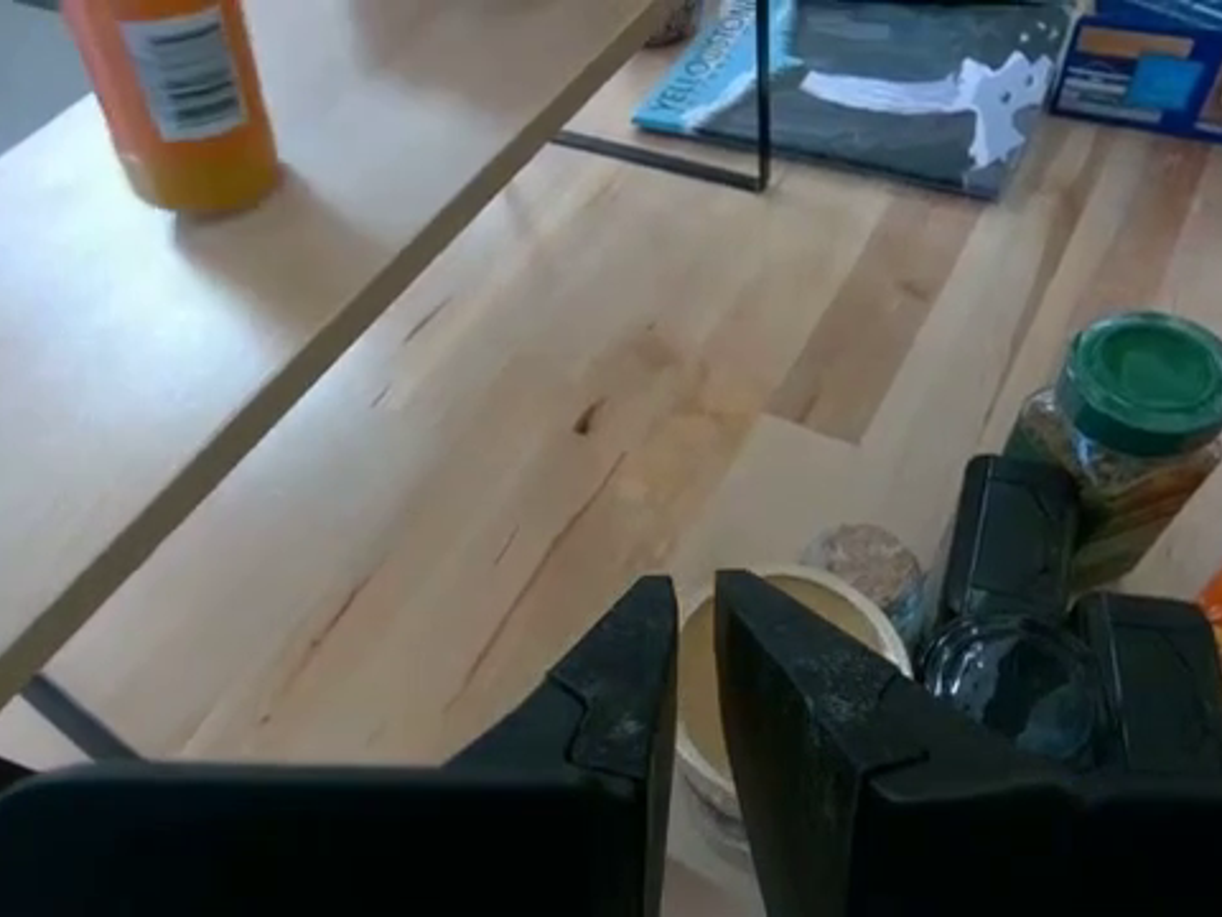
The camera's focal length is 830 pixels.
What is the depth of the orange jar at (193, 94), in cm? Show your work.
Physical size: about 4.7 cm
Edge pixels: (106, 117), (259, 78)
Apparent size = sqrt((259 - 106)^2 + (117 - 78)^2) = 158 px
Distance from the camera = focal length * physical size / apparent size = 830 * 4.7 / 158 = 24.7 cm
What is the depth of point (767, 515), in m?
0.342
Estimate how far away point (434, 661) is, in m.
0.328
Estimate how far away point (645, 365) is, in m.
0.398
